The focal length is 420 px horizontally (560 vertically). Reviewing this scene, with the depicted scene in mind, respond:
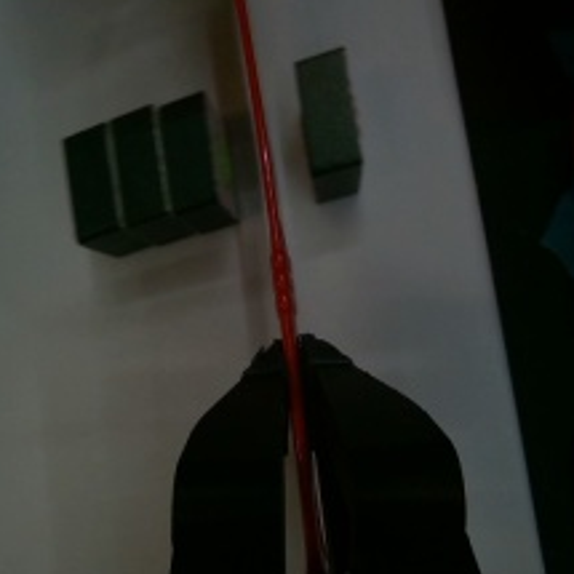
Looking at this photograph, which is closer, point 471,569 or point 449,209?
point 471,569

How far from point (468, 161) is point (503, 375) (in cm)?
7.2

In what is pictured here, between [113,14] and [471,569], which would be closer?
[471,569]

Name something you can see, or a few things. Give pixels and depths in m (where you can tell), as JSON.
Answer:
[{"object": "blade", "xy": [270, 190]}, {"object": "single block", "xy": [335, 124], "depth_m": 0.153}, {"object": "group", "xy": [145, 174], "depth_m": 0.161}]

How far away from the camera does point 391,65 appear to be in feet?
0.645

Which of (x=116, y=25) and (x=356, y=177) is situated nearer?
(x=356, y=177)

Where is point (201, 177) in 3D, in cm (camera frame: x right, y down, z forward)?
(-3.3, -3.1, 16.0)

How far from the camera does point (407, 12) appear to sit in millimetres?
197

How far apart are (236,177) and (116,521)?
0.137 m

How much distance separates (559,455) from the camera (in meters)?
0.178

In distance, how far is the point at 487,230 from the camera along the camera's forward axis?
187mm

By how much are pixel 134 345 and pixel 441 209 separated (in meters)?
0.152

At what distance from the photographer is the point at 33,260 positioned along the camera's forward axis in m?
0.212

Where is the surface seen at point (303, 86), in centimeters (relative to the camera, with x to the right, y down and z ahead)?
(0.6, -5.5, 15.5)

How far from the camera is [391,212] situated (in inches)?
7.51

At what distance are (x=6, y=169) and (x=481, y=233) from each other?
24.0 centimetres

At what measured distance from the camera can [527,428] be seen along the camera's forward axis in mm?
180

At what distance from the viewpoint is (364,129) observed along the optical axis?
0.641 ft
